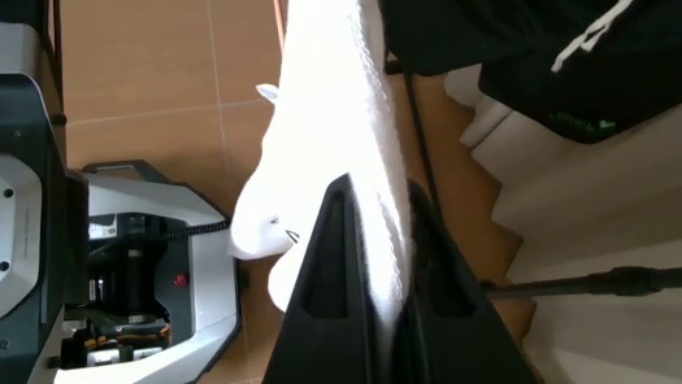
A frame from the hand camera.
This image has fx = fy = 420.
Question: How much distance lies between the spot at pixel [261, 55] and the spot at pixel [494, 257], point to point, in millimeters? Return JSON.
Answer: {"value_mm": 923}

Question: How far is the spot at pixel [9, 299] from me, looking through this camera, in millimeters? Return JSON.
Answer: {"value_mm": 334}

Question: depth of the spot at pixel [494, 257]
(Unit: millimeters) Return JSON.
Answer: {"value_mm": 1260}

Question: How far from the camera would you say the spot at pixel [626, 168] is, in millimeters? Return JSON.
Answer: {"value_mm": 806}

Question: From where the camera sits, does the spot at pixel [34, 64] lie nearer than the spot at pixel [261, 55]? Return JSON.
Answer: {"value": true}

